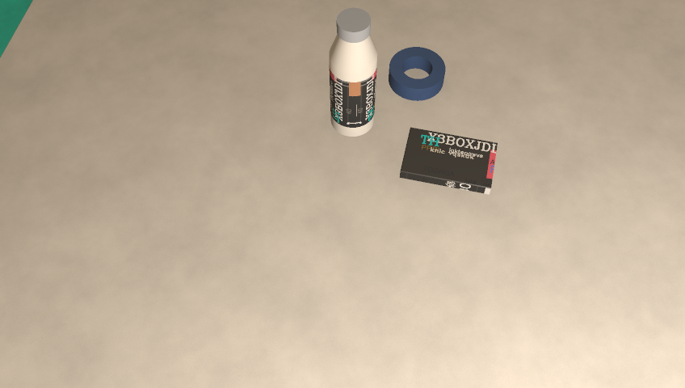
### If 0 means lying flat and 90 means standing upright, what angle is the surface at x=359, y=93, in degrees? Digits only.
90

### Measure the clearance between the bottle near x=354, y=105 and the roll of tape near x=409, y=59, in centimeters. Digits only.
4

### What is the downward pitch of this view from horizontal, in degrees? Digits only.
58

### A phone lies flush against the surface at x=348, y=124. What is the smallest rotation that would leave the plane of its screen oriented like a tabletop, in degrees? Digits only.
89

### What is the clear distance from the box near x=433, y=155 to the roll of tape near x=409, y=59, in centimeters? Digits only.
4

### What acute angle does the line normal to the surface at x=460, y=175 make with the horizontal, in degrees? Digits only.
90

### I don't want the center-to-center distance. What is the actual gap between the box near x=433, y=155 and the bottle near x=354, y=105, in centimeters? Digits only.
4

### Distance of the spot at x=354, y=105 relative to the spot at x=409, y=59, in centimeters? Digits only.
11

